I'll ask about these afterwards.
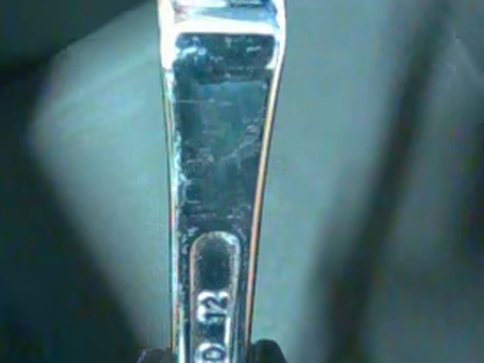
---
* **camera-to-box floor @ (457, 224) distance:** 20.3cm
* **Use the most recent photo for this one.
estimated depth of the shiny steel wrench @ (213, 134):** 6.2cm
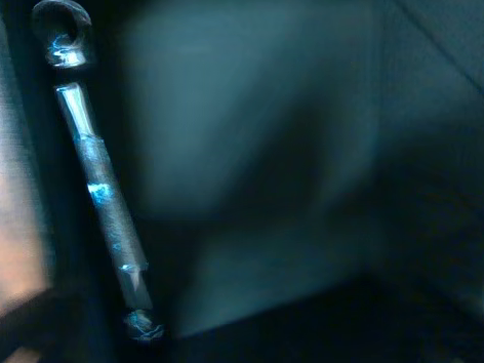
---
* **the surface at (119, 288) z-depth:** 16.2cm
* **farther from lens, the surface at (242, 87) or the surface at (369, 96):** The surface at (369, 96)
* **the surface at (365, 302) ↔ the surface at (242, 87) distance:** 15.5cm
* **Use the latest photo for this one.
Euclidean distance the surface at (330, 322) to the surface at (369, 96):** 13.8cm
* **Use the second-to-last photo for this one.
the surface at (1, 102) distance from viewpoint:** 18.3cm
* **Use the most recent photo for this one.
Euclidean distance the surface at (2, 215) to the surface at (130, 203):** 5.9cm
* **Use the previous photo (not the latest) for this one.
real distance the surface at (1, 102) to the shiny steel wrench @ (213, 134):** 14.6cm
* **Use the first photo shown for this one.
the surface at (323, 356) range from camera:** 19.5cm
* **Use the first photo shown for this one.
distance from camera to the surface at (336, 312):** 19.7cm
